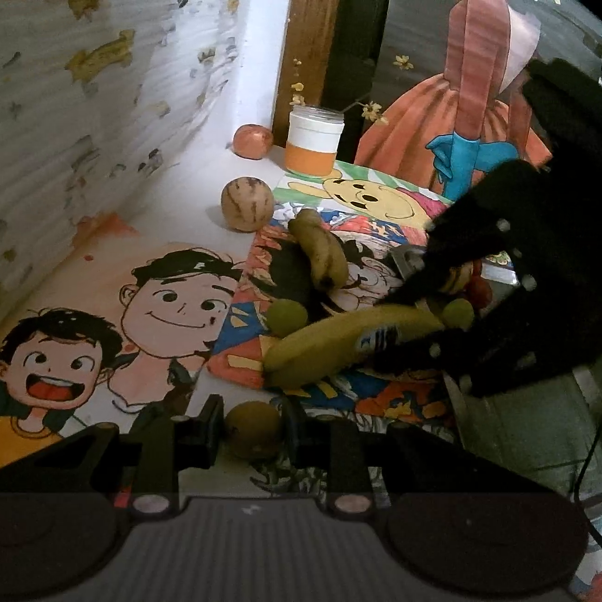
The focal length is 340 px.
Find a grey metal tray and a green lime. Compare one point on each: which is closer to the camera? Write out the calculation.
Grey metal tray: at (527, 440), depth ≈ 16.8 cm
Green lime: at (287, 316), depth ≈ 20.7 cm
Comparison: 16.8 < 20.7
Closer to the camera: grey metal tray
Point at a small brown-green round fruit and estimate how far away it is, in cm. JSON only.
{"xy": [253, 429], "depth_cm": 13.0}
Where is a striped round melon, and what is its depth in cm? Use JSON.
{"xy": [247, 203], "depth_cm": 28.6}
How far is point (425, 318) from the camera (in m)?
0.187
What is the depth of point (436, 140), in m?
0.622
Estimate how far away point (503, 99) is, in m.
0.494
